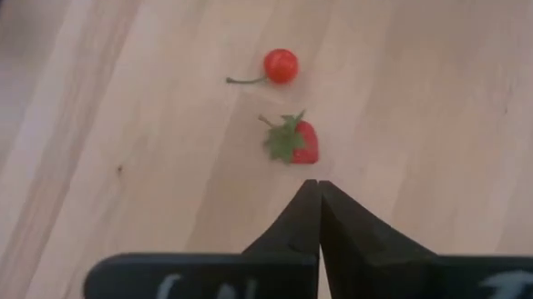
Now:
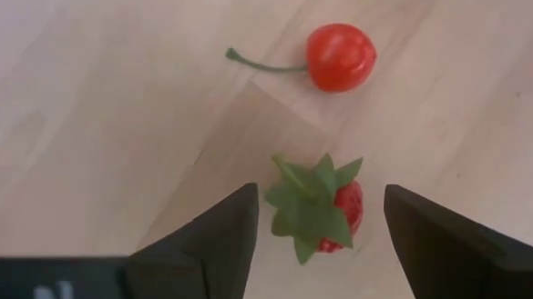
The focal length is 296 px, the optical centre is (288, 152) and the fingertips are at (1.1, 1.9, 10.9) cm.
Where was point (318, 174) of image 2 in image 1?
[287, 123]
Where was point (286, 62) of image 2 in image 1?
[257, 76]
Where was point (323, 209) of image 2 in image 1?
[291, 137]
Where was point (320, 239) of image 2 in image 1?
[293, 150]
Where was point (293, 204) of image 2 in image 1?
[278, 142]
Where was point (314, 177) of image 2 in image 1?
[285, 126]
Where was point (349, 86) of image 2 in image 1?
[290, 77]
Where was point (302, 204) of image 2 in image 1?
[281, 138]
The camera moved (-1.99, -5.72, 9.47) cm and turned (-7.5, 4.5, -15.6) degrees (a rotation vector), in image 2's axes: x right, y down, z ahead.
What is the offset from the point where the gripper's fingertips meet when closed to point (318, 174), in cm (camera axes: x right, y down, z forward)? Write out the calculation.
Same point in image 1: (287, 123)
Lens distortion: small
Without the rotation = (287, 123) rotated by (7.5, -4.5, 15.6) degrees = (277, 81)
Disparity in y = 81 - 174 = -93 px
Pixels from centre = 81 - 152 = -71 px
Depth = (focal length * move down - pixels from centre * move ahead) / disparity = (296 * (-5.72) - (-71) * 9.47) / (-93) = (-1693.12 - (-672.37)) / (-93) = -1020.75 / (-93) = 11.0 cm
Right of the camera = (x - centre x) * depth / focal length = (318 - 288) * 11.0 / 296 = 1.1 cm
Down from the camera = (y - centre y) * depth / focal length = (174 - 152) * 11.0 / 296 = 0.8 cm
From the fingertips = (right, down, depth) - fingertips = (1.1, 0.8, 11.0) - (1.1, 1.9, 10.9) = (0.0, -1.1, 0.1) cm
Is that point where the fingertips would close? yes
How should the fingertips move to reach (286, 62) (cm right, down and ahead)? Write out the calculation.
Same point in image 1: (257, 76)
Lens distortion: small
Without the rotation = (257, 76) rotated by (7.5, -4.5, 15.6) degrees = (260, 23)
Disparity in y = 23 - 62 = -39 px
Pixels from centre = 23 - 152 = -129 px
Depth = (focal length * move down - pixels from centre * move ahead) / disparity = (296 * (-5.72) - (-129) * 9.47) / (-39) = (-1693.12 - (-1221.63)) / (-39) = -471.49 / (-39) = 12.1 cm
Right of the camera = (x - centre x) * depth / focal length = (286 - 288) * 12.1 / 296 = -0.1 cm
Down from the camera = (y - centre y) * depth / focal length = (62 - 152) * 12.1 / 296 = -3.7 cm
From the fingertips = (right, down, depth) - fingertips = (-0.1, -3.7, 12.1) - (1.1, 1.9, 10.9) = (-1.2, -5.6, 1.2) cm
Is that point where the fingertips would close? no
